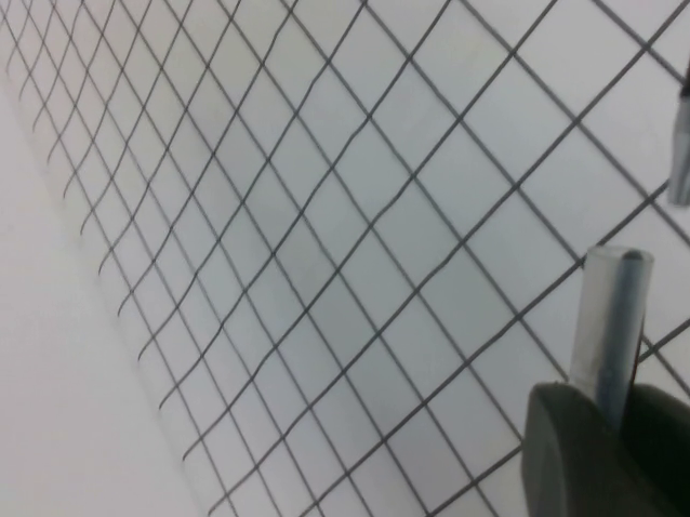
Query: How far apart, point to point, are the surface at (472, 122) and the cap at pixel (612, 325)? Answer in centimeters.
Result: Straight line: 30.0 cm.
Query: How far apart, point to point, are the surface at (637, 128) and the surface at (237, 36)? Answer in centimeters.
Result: Straight line: 33.1 cm.
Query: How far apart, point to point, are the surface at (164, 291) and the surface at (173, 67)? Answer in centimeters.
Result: Straight line: 20.9 cm.
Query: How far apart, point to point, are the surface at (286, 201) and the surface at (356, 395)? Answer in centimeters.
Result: Straight line: 15.7 cm.
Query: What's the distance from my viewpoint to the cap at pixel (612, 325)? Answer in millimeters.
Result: It's roughly 104 mm from the lens.
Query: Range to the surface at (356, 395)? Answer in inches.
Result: About 18.4 in from the camera.
